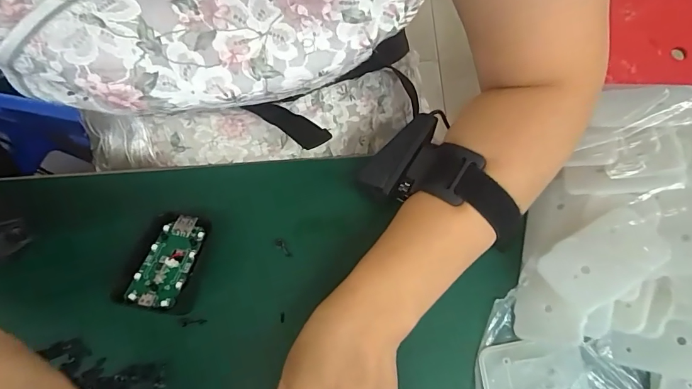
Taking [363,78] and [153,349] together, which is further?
[363,78]

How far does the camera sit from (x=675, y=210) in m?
0.235

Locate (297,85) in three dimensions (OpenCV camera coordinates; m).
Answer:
(-0.027, -0.060, 0.226)

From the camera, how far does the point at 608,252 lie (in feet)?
0.754

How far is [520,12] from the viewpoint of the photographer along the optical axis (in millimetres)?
223

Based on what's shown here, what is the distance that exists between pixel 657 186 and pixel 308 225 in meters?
0.232

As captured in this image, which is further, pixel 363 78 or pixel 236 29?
pixel 363 78

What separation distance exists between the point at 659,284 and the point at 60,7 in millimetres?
362

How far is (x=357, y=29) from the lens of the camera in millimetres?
204

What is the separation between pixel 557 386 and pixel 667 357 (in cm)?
7.2

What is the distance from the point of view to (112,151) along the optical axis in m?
0.346

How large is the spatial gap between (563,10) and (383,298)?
7.38 inches

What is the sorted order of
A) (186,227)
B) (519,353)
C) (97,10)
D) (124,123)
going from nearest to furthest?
(97,10)
(519,353)
(186,227)
(124,123)

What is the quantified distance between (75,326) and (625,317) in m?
0.375

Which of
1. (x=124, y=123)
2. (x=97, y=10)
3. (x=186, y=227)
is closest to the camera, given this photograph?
(x=97, y=10)

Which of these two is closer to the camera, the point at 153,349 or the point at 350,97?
the point at 153,349

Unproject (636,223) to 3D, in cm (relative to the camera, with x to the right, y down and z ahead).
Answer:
(18.0, 1.8, 23.3)

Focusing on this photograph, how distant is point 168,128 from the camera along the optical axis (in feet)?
1.069

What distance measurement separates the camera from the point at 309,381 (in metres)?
0.211

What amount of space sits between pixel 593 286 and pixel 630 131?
116 mm

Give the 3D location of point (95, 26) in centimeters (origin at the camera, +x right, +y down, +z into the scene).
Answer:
(-12.2, -8.2, 20.7)

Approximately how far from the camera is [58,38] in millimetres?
201

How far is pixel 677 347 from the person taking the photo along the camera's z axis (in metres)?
0.238
